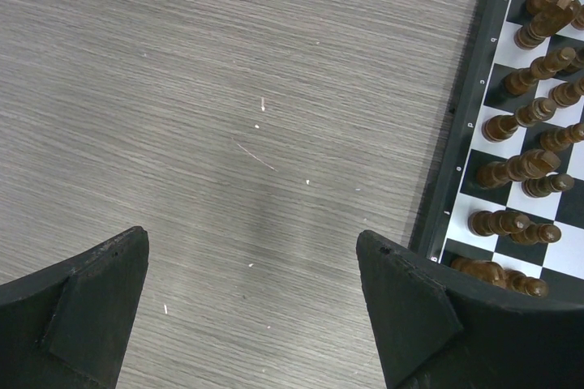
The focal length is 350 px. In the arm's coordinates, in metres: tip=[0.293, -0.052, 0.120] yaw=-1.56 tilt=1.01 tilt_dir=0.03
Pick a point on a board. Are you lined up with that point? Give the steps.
Board: at (561, 262)
Spot straight below the gripper: (256, 241)
Gap right in the image ~ 0.199 m
Gap up in the image ~ -0.014 m
Image right, in the arm's axes = (cos(yaw), sin(yaw)) = (cos(-1.56), sin(-1.56)) = (0.011, -1.000)
Image up, in the arm's axes = (-sin(yaw), cos(yaw)) = (1.000, 0.011)
Move = gap right * image right + gap up * image up = 0.199 * (0.011, -1.000) + (-0.014) * (1.000, 0.011) = (-0.012, -0.199) m
New position = tip + move = (0.293, -0.052) + (-0.012, -0.199) = (0.281, -0.251) m
Distance to move = sqrt((-0.012)**2 + (-0.199)**2) = 0.199 m
Lined up (within 0.02 m)? 0.199 >= 0.02, so no
